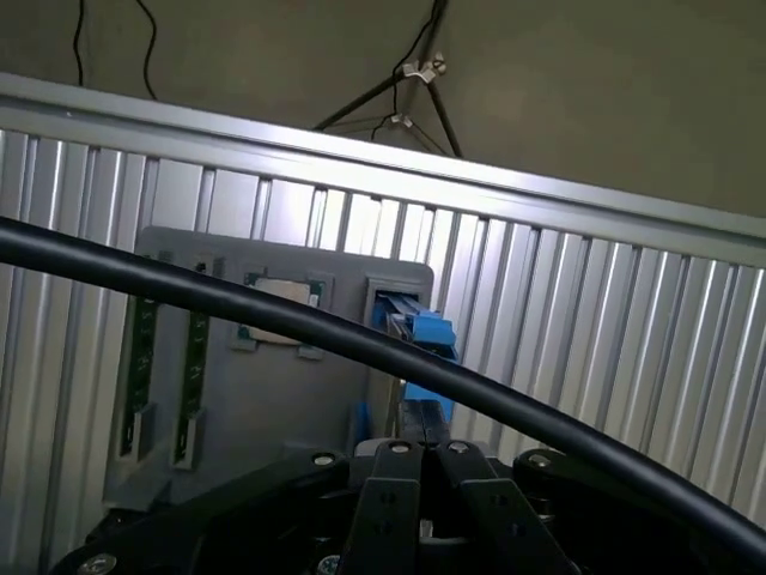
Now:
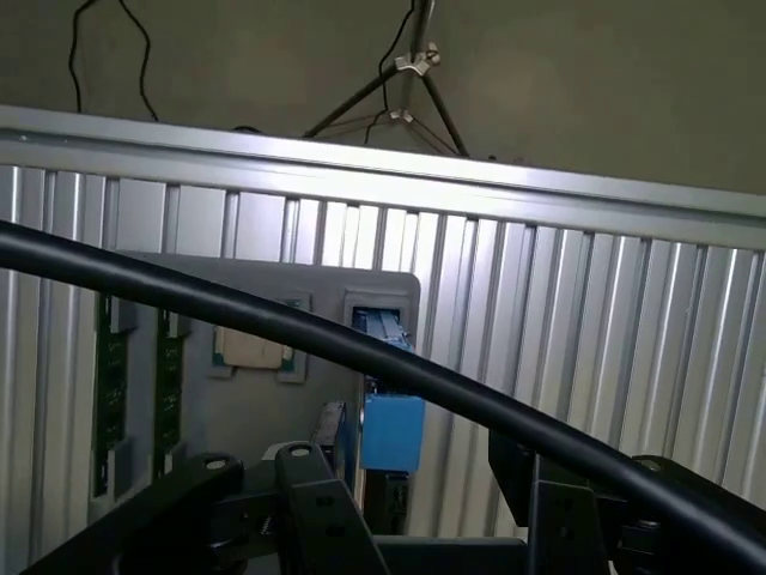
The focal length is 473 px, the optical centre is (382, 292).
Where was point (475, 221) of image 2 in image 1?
[486, 220]
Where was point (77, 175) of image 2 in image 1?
[118, 153]
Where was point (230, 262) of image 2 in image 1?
[259, 244]
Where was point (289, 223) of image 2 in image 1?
[315, 211]
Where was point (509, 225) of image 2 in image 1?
[516, 226]
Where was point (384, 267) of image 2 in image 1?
[401, 257]
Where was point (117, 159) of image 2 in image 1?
[159, 141]
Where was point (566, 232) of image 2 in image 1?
[567, 236]
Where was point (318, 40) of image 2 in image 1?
[325, 40]
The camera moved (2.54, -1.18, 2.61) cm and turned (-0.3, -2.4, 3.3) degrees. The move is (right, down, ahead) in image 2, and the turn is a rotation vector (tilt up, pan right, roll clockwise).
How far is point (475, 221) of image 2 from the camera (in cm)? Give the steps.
In image 1: (486, 220)
Lens distortion: small
Corrected for the turn = (486, 220) rotated by (0.3, 2.4, -3.3) degrees = (503, 210)
Shift in x = 503 - 475 = 28 px
Pixels from centre = 503 - 382 = 121 px
Depth = (focal length · move right - pixels from centre · move ahead) / shift = (473 · 2.54 - 121 · 2.61) / 28 = (1201.42 - 315.81) / 28 = 885.61 / 28 = 31.6 cm
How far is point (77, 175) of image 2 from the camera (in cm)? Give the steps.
In image 1: (118, 153)
Lens distortion: small
Corrected for the turn = (118, 153) rotated by (0.3, 2.4, -3.3) degrees = (136, 168)
Shift in x = 136 - 77 = 59 px
Pixels from centre = 136 - 382 = -246 px
Depth = (focal length · move right - pixels from centre · move ahead) / shift = (473 · 2.54 - (-246) · 2.61) / 59 = (1201.42 - (-642.06)) / 59 = 1843.48 / 59 = 31.2 cm
